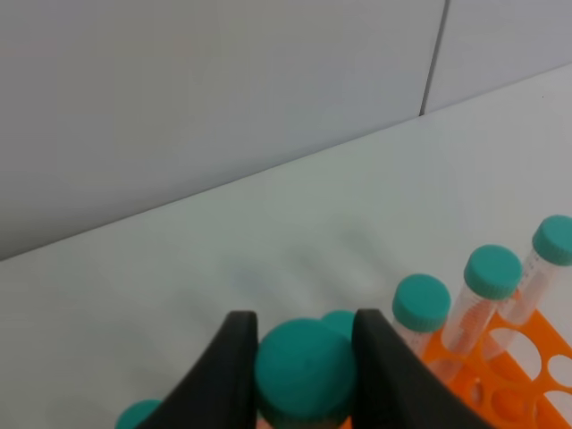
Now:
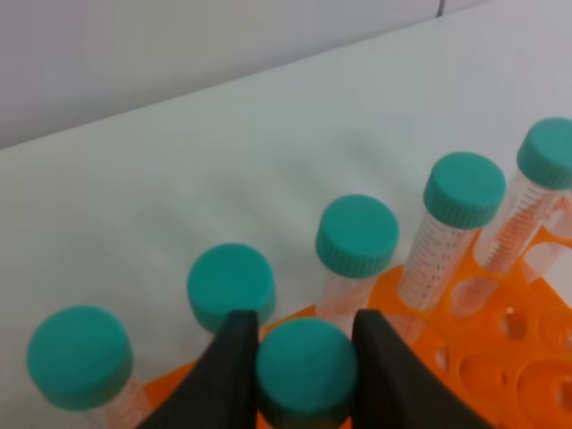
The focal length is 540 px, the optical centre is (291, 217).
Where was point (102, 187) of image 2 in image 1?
[135, 274]
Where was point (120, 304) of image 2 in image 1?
[152, 378]
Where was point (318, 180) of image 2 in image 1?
[317, 265]
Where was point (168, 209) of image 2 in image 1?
[191, 293]
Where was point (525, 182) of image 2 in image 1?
[470, 292]
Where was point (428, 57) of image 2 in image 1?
[411, 151]
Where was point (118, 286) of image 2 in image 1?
[150, 362]
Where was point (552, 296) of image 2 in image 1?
[514, 368]
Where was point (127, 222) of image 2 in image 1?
[157, 305]
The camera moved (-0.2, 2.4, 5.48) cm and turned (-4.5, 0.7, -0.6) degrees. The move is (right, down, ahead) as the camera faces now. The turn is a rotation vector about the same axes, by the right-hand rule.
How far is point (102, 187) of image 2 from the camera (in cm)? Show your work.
In image 1: (135, 274)
Lens distortion: small
With the camera's turn undone = (135, 274) rotated by (4.5, -0.7, 0.6) degrees = (128, 230)
Parallax in y = 230 - 187 = 43 px
Pixels from centre = 230 - 217 = 13 px
Depth = (focal length × move down - pixels from centre × move ahead) / parallax = (540 × 2.4 - 13 × 5.48) / 43 = (1296 - 71.24) / 43 = 1224.76 / 43 = 28.5 cm
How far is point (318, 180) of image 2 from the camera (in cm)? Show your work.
In image 1: (317, 265)
Lens distortion: small
With the camera's turn undone = (317, 265) rotated by (4.5, -0.7, 0.6) degrees = (310, 223)
Parallax in y = 223 - 180 = 43 px
Pixels from centre = 223 - 217 = 6 px
Depth = (focal length × move down - pixels from centre × move ahead) / parallax = (540 × 2.4 - 6 × 5.48) / 43 = (1296 - 32.88) / 43 = 1263.12 / 43 = 29.4 cm
